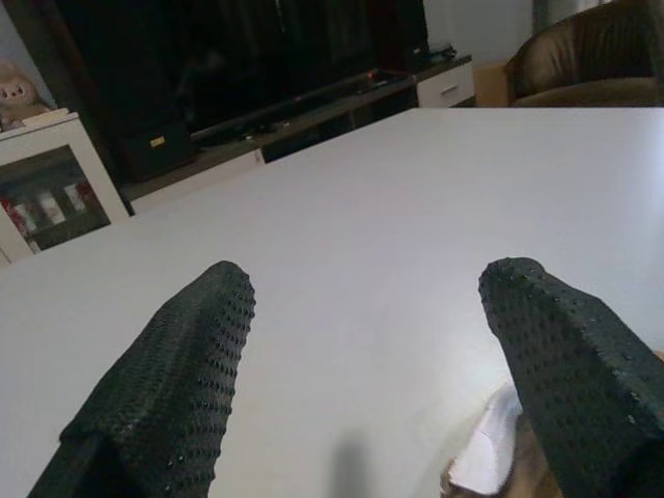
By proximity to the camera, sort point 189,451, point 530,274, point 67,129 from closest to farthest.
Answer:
point 189,451
point 530,274
point 67,129

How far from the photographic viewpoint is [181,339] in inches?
2.67

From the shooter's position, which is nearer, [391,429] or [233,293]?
[233,293]

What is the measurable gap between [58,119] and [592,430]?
138.2 cm

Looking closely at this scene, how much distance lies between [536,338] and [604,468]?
0.02 m

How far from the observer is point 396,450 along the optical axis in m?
0.17

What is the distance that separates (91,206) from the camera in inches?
49.07

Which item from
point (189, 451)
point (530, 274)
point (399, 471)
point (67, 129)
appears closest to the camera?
point (189, 451)

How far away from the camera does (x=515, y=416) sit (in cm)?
15.4

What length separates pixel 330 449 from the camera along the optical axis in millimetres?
174

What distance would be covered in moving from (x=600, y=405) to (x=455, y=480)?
0.308 ft

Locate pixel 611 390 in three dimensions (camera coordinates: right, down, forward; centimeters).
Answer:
(4.0, 2.1, 6.0)

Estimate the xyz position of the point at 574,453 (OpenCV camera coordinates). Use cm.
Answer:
(3.9, 3.3, 6.8)

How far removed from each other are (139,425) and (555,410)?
6.6 centimetres

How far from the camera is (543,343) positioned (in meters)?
0.08

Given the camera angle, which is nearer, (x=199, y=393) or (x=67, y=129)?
(x=199, y=393)

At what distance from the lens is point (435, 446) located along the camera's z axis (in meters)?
0.16

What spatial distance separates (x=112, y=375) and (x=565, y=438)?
0.240ft

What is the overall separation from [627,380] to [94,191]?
1.39 meters

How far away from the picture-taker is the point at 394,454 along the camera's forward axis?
0.542 feet

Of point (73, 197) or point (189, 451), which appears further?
point (73, 197)

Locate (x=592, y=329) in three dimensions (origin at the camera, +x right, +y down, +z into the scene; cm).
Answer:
(4.1, 1.3, 6.8)

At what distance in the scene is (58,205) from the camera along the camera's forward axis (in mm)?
1202
